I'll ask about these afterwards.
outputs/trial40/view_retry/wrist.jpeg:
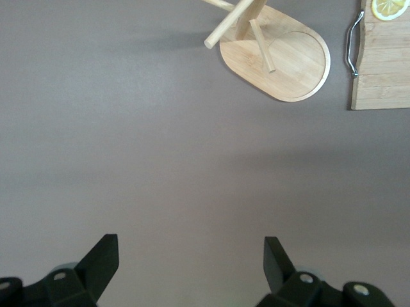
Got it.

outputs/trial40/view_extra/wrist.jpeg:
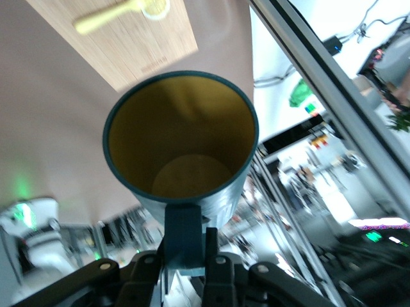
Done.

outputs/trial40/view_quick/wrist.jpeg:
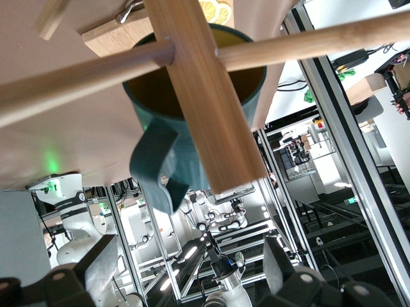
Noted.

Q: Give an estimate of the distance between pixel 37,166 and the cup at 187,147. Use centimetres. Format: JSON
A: {"result_cm": 95.4}
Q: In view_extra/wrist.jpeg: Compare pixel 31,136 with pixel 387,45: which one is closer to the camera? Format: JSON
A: {"result": "pixel 31,136"}
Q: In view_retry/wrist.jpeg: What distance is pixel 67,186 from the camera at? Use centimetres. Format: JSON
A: {"result_cm": 54.8}
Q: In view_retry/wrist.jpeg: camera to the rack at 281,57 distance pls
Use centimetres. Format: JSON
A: {"result_cm": 46.9}
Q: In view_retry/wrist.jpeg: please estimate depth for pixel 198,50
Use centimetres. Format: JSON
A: {"result_cm": 47.6}
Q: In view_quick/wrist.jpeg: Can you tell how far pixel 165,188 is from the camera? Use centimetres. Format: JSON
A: {"result_cm": 14.0}
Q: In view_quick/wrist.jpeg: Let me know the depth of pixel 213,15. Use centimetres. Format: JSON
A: {"result_cm": 41.0}
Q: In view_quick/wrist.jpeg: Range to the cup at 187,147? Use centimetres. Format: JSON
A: {"result_cm": 14.3}
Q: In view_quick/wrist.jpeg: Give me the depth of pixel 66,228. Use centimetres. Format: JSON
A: {"result_cm": 107.2}
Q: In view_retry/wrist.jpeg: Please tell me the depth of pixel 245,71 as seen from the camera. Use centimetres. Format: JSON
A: {"result_cm": 47.5}
